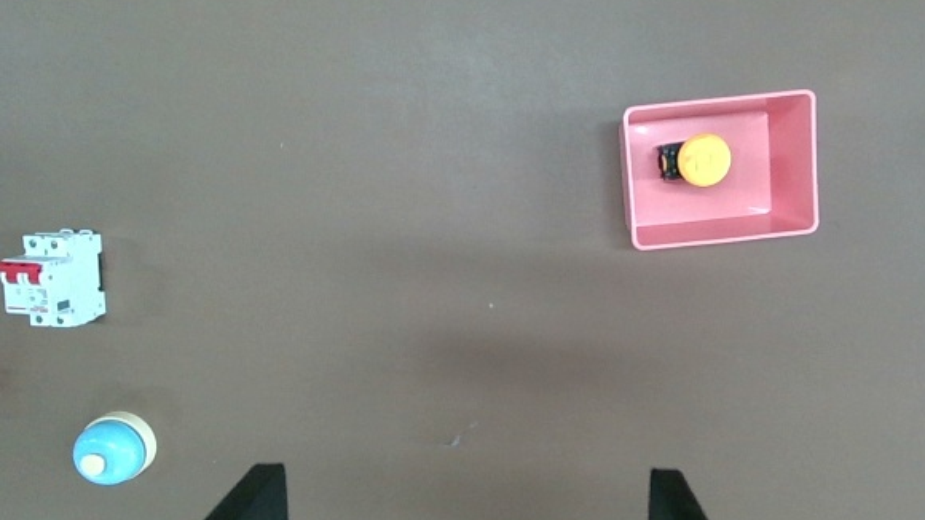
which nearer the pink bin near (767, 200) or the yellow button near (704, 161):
The yellow button.
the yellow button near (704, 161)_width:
4 cm.
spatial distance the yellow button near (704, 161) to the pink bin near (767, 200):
12 cm.
